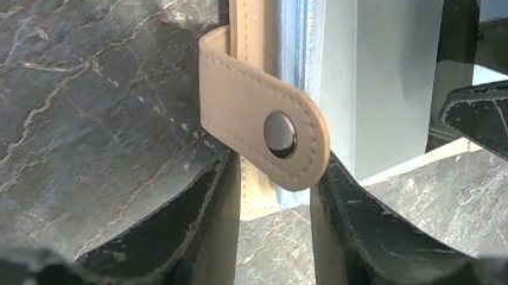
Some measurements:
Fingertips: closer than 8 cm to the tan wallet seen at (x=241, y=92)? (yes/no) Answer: Yes
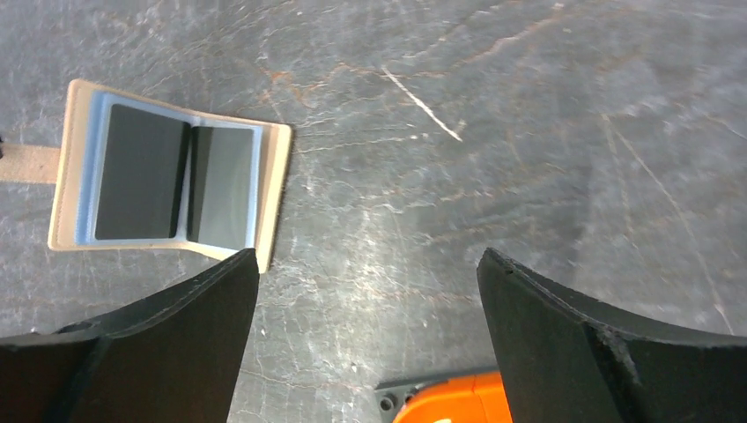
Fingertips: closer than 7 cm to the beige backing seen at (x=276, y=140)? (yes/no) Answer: No
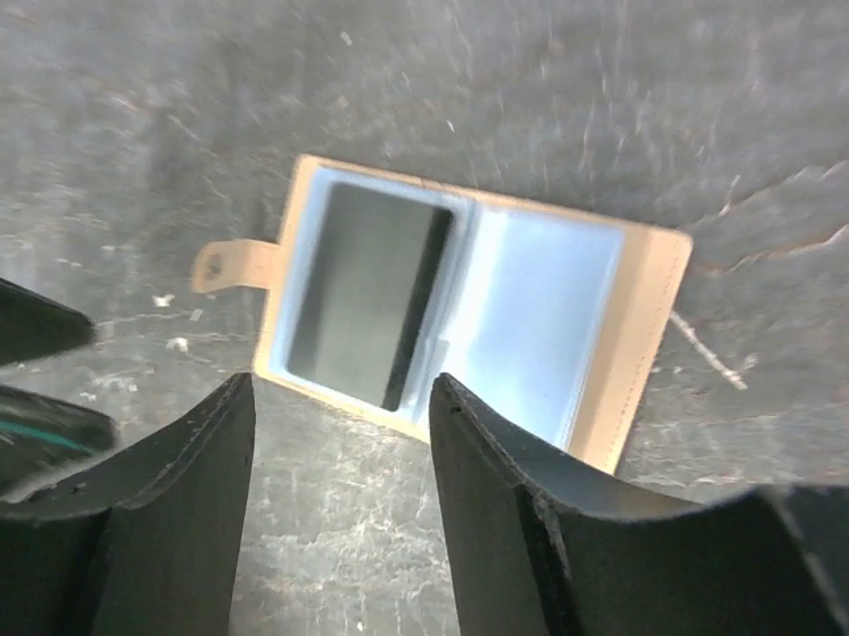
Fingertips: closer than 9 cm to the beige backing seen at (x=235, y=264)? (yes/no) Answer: No
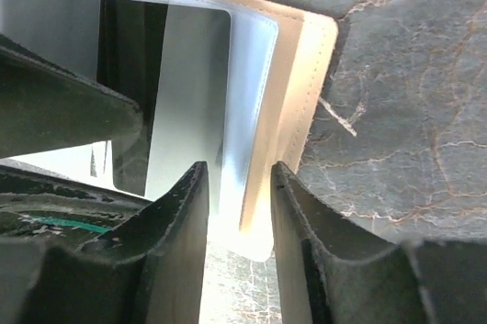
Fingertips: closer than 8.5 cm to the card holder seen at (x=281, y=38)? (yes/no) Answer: Yes
